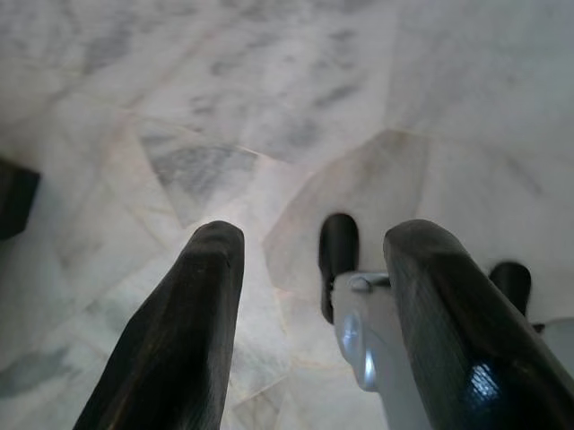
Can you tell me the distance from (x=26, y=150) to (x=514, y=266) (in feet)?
3.133

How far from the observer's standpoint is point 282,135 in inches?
25.02

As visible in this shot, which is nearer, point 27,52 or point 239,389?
point 239,389

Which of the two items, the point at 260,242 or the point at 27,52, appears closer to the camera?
the point at 260,242

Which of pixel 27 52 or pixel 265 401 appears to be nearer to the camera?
pixel 265 401

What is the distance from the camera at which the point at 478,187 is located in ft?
2.027

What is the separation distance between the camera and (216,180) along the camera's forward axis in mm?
650

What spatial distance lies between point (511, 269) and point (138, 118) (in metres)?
0.705

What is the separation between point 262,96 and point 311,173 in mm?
160

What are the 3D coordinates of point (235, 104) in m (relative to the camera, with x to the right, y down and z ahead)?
(-0.096, -0.194, 0.638)

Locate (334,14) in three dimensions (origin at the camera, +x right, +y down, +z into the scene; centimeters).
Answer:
(7.7, -34.1, 61.5)

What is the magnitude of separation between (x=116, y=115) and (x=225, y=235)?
680 millimetres

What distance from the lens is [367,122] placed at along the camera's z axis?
62.3 cm

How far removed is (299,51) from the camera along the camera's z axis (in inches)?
24.55

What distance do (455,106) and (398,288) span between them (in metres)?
0.611

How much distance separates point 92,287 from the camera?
693mm

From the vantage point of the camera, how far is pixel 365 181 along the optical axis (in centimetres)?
63.0

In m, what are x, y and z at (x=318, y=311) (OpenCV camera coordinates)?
(0.051, 0.173, 0.647)

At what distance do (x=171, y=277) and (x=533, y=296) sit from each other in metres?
0.719

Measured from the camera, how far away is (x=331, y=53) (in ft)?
2.034

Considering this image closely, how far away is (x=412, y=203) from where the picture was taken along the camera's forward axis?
627 mm
